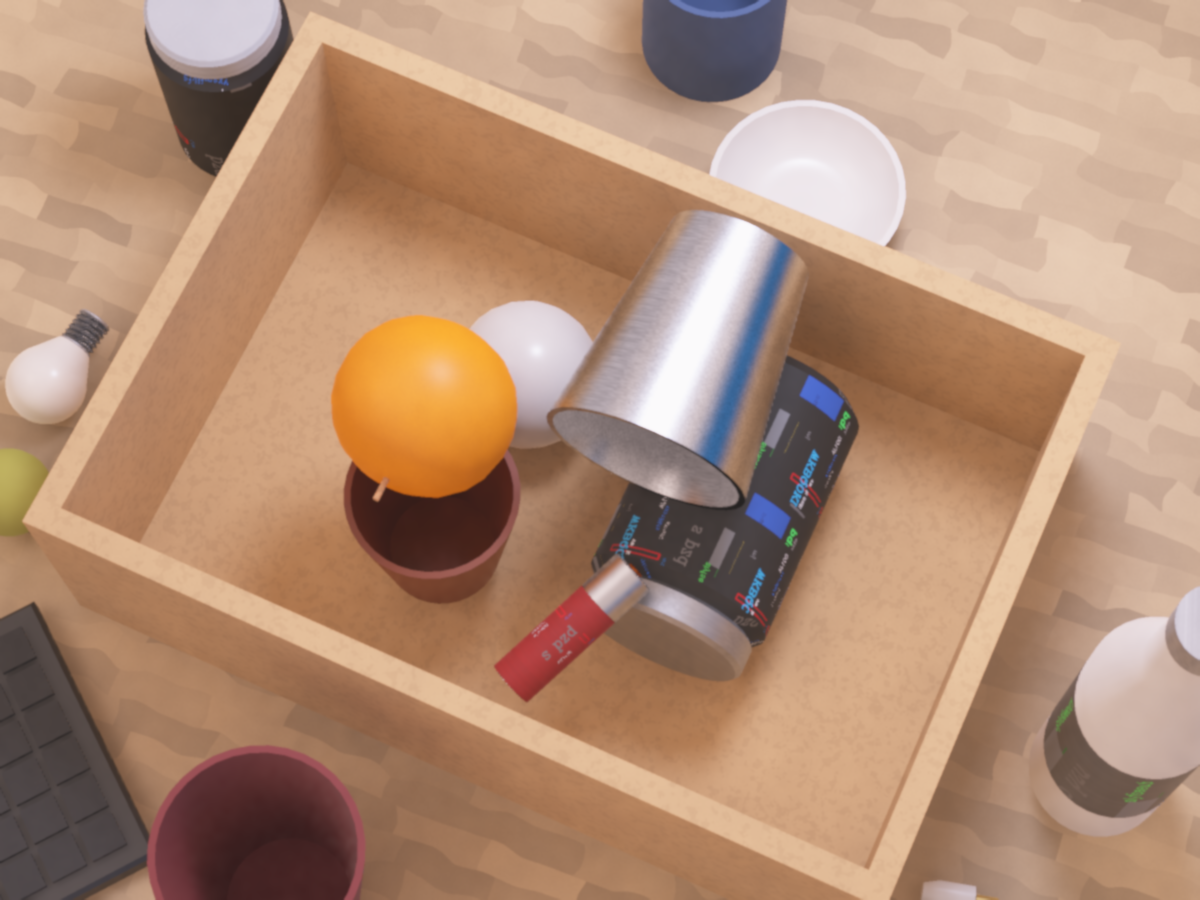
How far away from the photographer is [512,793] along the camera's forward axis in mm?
1084

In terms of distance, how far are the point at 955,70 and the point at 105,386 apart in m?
0.452

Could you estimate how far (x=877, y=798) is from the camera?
43.21 inches

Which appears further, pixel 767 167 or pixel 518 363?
pixel 767 167

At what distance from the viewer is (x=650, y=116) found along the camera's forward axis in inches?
47.88

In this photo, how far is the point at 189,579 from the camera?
1.010m

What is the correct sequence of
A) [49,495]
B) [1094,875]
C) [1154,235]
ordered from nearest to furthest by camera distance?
[49,495] → [1094,875] → [1154,235]

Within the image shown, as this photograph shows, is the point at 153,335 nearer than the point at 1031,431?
Yes

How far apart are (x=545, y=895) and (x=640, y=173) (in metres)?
0.315

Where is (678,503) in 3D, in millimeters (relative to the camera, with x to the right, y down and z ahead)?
(33, 23, 1060)

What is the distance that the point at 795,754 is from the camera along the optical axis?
1104mm

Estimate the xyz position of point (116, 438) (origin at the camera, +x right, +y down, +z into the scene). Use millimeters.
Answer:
(-203, -5, 1051)

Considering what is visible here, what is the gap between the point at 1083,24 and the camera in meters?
1.233

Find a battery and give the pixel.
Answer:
[572, 628]

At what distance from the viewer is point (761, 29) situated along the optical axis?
45.89 inches

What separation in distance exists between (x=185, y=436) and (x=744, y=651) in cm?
27.7

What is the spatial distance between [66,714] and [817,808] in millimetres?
333

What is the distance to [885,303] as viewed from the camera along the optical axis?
42.63 inches

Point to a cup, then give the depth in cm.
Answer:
(688,363), 99.2 cm
